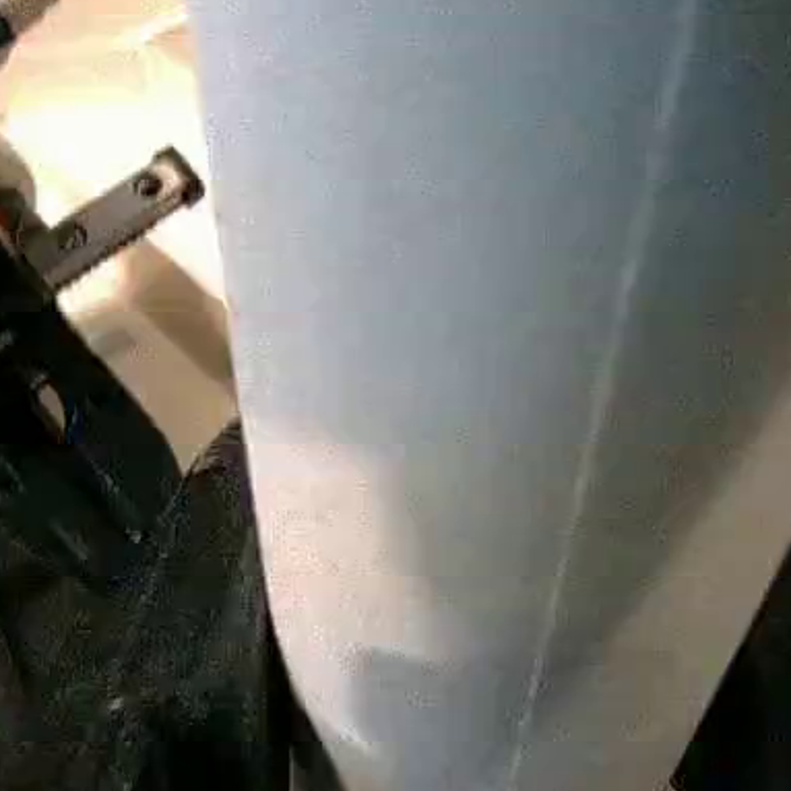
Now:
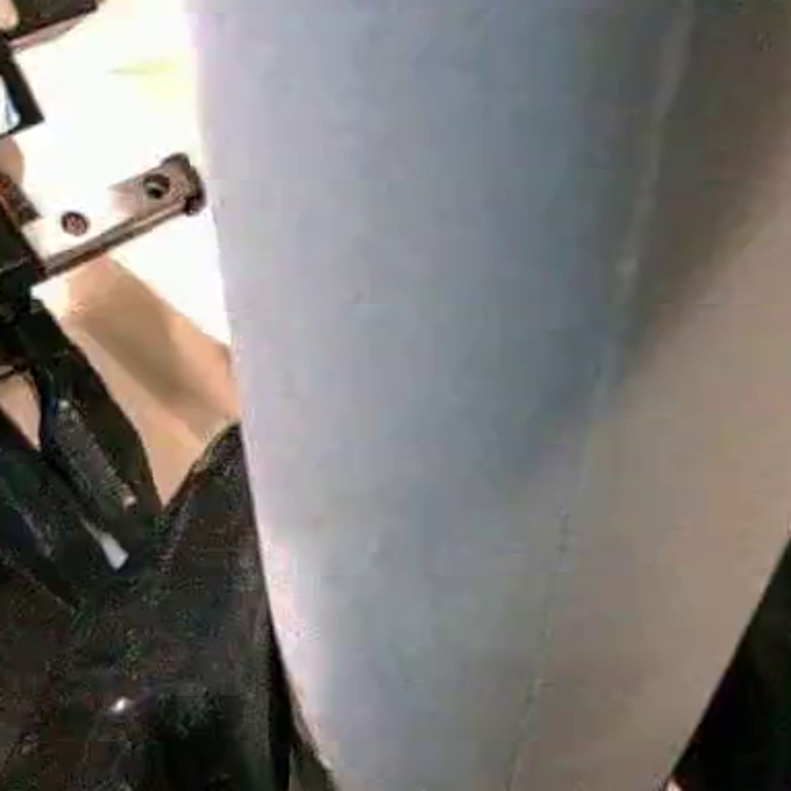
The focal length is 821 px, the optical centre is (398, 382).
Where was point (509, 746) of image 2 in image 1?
moved
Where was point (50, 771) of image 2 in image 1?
on the gripper
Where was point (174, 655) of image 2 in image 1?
on the gripper
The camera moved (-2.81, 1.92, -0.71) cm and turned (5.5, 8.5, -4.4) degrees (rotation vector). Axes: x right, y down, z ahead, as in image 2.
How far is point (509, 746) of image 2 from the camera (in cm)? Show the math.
In image 1: it moved, so can't triangulate
Depth by eye ≈ 6.7 cm
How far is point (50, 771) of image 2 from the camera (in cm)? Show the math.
In image 1: it moves with the camera, so can't triangulate
Depth by eye ≈ 5.9 cm
